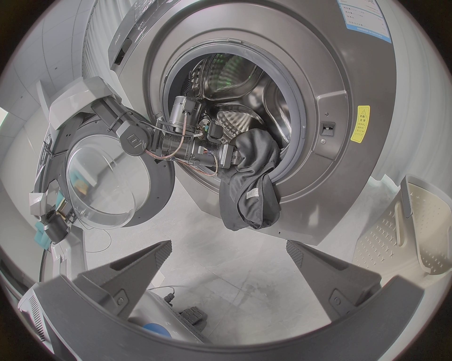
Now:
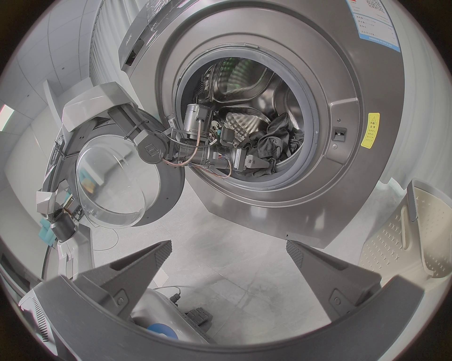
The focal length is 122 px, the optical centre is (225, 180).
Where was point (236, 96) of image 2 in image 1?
[227, 94]
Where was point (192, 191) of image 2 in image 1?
[183, 191]
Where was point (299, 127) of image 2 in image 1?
[290, 124]
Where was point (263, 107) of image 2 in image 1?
[254, 104]
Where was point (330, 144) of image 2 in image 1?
[319, 139]
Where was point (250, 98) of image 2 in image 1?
[241, 95]
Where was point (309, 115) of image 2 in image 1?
[295, 109]
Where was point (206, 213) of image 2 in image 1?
[199, 212]
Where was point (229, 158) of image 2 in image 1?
[215, 154]
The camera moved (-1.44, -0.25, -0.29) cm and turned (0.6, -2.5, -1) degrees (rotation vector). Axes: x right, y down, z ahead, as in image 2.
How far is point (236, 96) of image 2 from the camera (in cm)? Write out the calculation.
In image 1: (227, 94)
Lens distortion: too large to triangulate
Depth ~ 44.2 cm
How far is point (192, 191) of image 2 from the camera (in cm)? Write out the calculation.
In image 1: (183, 191)
Lens distortion: small
Without the rotation = (183, 191) rotated by (-0.6, 2.5, 1) degrees = (189, 191)
Shift in x = 189 - 192 = -3 px, too small to triangulate
Depth ~ 91.4 cm
